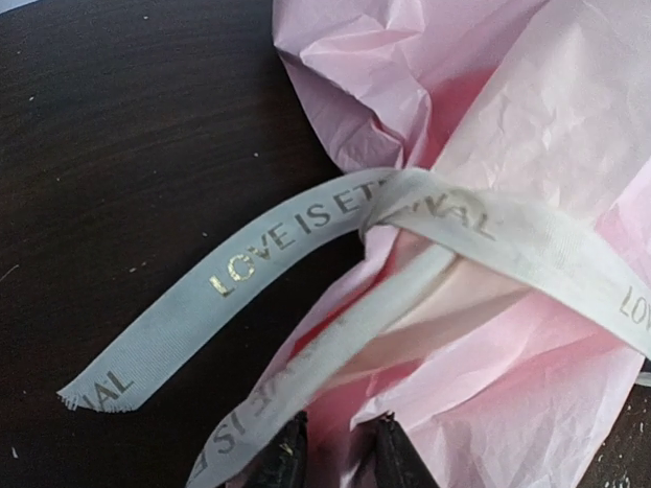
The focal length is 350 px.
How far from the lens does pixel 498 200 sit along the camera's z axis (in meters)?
0.104

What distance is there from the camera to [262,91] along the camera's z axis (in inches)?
7.84

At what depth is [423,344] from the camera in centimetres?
9.1

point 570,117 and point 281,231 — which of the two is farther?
point 281,231

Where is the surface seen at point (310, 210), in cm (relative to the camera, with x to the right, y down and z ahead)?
(-0.6, -1.4, 15.0)

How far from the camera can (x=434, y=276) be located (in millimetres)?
96

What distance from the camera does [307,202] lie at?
15.2cm

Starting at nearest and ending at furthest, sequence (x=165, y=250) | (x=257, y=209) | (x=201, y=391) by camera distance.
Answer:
(x=201, y=391), (x=165, y=250), (x=257, y=209)

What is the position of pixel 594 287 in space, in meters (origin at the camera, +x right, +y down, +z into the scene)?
(0.095, 0.015, 0.099)

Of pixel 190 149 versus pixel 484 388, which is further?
pixel 190 149

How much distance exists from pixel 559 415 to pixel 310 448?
3.10 inches

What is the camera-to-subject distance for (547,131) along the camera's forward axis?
103mm

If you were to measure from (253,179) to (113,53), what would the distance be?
159mm

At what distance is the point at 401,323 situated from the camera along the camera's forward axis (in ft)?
0.308

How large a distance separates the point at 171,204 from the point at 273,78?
115 mm

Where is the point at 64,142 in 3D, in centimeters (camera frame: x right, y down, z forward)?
(-14.0, -5.5, 14.7)

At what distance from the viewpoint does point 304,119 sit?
0.636 ft

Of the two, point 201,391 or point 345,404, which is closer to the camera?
point 345,404

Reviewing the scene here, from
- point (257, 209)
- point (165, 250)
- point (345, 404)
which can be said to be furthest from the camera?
point (257, 209)

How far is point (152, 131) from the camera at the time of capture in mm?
164

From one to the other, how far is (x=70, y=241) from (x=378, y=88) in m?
0.153

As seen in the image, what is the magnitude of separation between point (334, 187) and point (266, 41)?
15.8 centimetres

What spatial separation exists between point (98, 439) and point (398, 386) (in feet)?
0.337
